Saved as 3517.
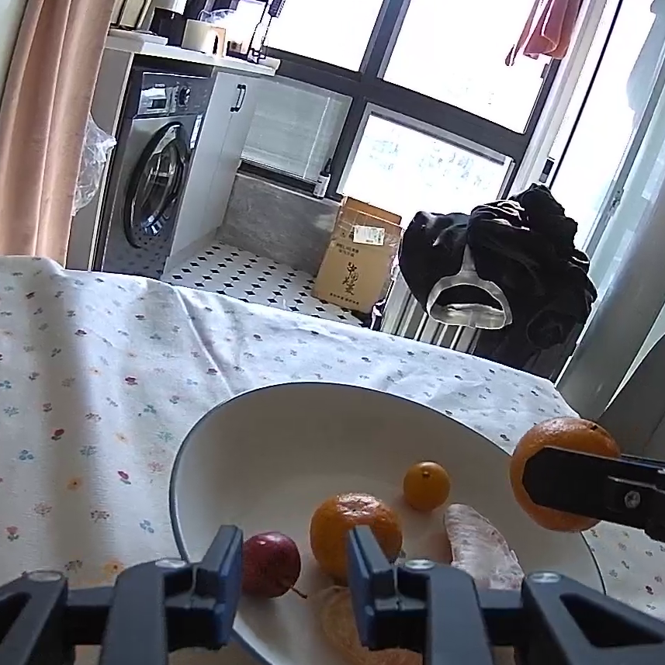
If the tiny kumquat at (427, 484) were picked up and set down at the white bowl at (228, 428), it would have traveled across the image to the left.
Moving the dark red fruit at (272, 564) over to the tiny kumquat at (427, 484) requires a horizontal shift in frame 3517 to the right.
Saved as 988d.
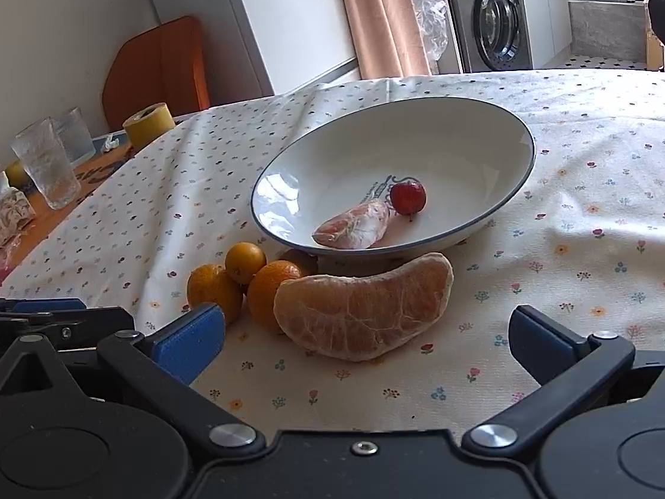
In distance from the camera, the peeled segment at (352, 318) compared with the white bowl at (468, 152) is closer.
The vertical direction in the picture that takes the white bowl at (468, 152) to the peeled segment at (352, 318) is down.
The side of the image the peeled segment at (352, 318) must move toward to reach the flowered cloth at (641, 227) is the right.
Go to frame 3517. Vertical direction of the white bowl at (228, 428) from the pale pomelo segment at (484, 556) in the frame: up
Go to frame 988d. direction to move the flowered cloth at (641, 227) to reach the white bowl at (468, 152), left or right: left
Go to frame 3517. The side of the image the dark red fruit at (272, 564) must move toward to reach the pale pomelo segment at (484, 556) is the right.
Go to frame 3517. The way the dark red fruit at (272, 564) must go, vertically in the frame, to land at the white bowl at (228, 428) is up.
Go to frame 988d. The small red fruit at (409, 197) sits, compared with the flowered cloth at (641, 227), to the left in the photo.
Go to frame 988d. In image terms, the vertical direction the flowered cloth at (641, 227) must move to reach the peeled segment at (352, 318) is down.
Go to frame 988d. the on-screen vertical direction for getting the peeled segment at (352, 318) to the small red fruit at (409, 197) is up
